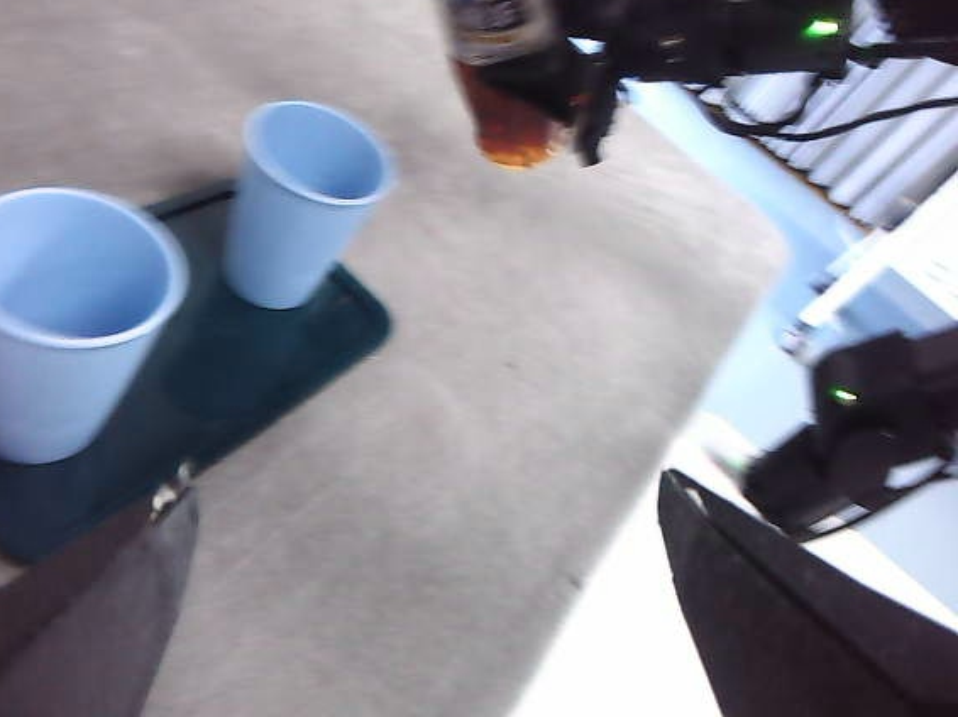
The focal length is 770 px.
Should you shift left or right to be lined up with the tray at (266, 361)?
Left.

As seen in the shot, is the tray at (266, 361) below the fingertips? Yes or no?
No.

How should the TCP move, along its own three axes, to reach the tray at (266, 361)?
Left by 98 mm, down by 117 mm, forward by 314 mm.

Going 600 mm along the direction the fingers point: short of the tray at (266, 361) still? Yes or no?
No.

